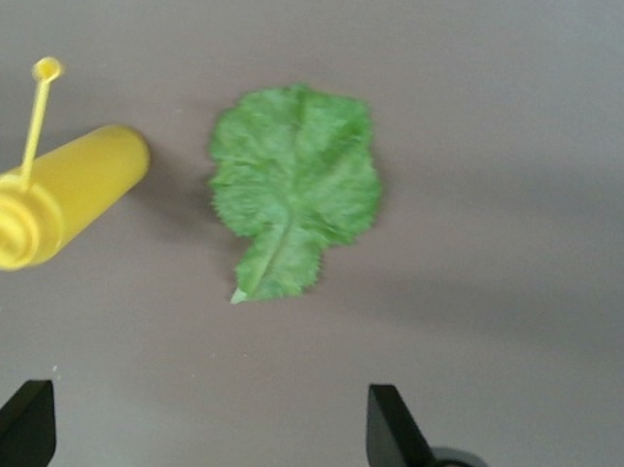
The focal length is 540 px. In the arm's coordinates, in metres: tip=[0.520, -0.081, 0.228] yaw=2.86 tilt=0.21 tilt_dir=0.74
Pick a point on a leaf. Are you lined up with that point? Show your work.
Leaf: pixel (296, 183)
Where the gripper would land: (267, 194)
Offset right in the image ≈ 0.019 m
Offset up in the image ≈ 0.007 m
Image right, in the arm's axes = (cos(yaw), sin(yaw)) = (cos(2.86), sin(2.86)) = (-0.961, 0.278)
Image up, in the arm's axes = (-sin(yaw), cos(yaw)) = (-0.278, -0.961)
Move = offset right · image right + offset up · image up = 0.019 · (-0.961, 0.278) + 0.007 · (-0.278, -0.961) = (-0.020, -0.001) m
Target = tip + move = (0.520, -0.081) + (-0.020, -0.001) = (0.500, -0.082) m
Length of the move = √((-0.020)² + (-0.001)²) = 0.02002 m
Lined up (within 0.02 m)? 0.02002 ≥ 0.02, so no
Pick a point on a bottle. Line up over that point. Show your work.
Bottle: pixel (31, 209)
Where the gripper would land: (267, 194)
Offset right in the image ≈ -0.101 m
Offset up in the image ≈ 0.028 m (as if seen from straight overhead; perspective puts the point's pixel below the landing spot)
Image right, in the arm's axes = (cos(yaw), sin(yaw)) = (cos(2.86), sin(2.86)) = (-0.961, 0.278)
Image up, in the arm's axes = (-sin(yaw), cos(yaw)) = (-0.278, -0.961)
Move = offset right · image right + offset up · image up = -0.101 · (-0.961, 0.278) + 0.028 · (-0.278, -0.961) = (0.089, -0.055) m
Target = tip + move = (0.520, -0.081) + (0.089, -0.055) = (0.609, -0.136) m
Length of the move = √(0.089² + (-0.055)²) = 0.105 m
Already lined up (within 0.02 m)? 0.105 ≥ 0.02, so no
